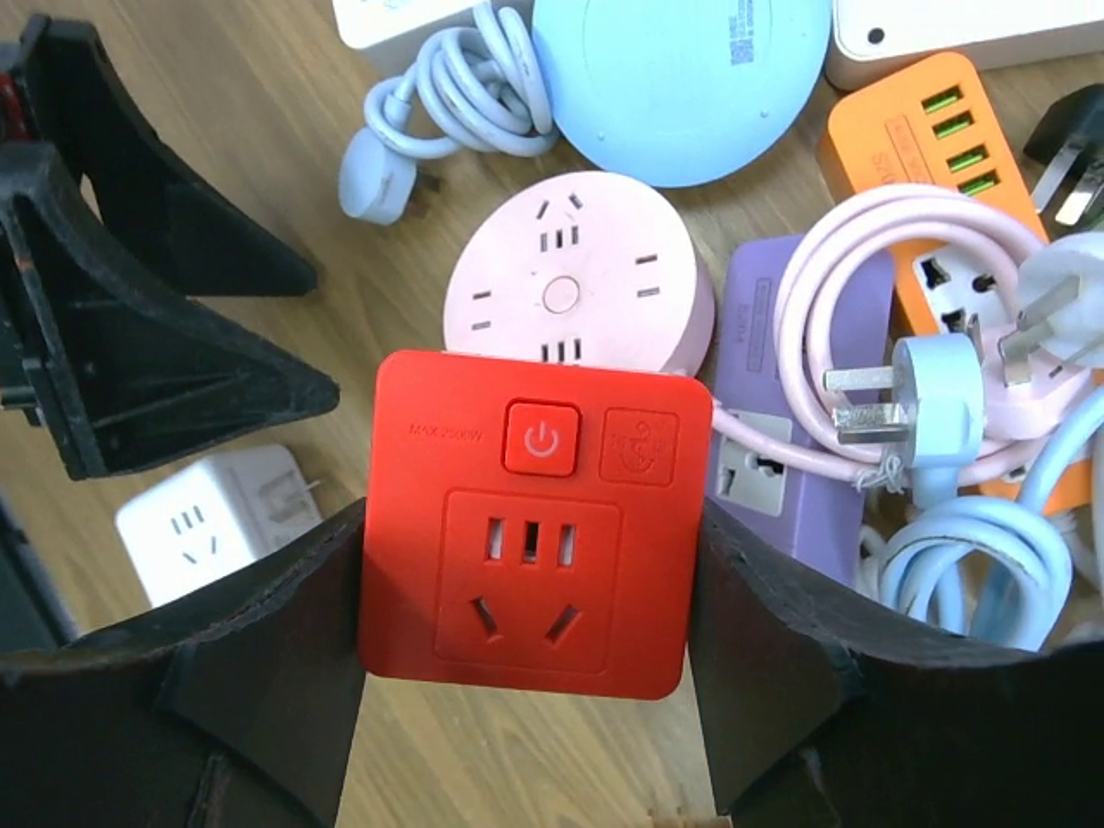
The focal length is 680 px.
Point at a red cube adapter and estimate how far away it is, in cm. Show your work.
Location: (539, 490)
Edges: (368, 510), (695, 540)
Size in pixels = √((695 − 368)² + (540 − 510)²) = 328 px
True size ≈ 5.7 cm
Depth = focal length × true size / size in pixels = 680 × 5.7 / 328 = 11.8 cm
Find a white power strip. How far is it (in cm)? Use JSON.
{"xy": [880, 35], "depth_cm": 22.9}
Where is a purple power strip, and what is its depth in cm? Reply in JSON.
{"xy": [802, 513], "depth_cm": 22.1}
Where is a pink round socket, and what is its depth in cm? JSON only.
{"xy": [583, 271], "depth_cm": 24.7}
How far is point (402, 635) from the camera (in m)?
0.119
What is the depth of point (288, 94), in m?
0.320
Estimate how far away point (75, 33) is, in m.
0.222
